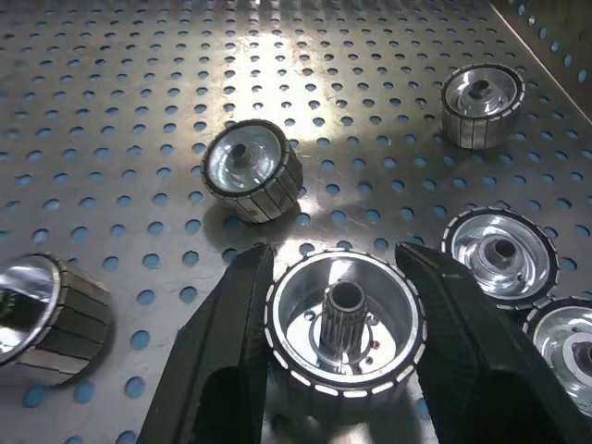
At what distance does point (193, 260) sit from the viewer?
0.141 meters

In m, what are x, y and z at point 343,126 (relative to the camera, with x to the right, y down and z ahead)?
(0.024, -0.051, 0.188)

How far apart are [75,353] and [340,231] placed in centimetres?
10.2

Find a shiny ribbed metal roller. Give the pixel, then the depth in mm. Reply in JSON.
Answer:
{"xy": [345, 325], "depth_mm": 80}

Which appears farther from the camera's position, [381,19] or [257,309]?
[381,19]

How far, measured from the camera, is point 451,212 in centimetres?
15.9

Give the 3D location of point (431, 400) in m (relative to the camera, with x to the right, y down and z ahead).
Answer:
(0.031, 0.041, 0.084)

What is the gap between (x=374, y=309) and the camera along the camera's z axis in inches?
3.53

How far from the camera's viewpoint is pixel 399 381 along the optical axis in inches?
2.94

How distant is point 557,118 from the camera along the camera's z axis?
197 millimetres

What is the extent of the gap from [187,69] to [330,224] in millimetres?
131

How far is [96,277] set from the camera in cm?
13.4

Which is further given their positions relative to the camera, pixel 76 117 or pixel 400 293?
pixel 76 117

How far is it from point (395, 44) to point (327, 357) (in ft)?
0.719

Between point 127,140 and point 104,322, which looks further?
point 127,140

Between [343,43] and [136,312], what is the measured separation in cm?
19.9

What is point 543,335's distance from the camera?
3.91 inches

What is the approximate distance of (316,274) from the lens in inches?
3.71
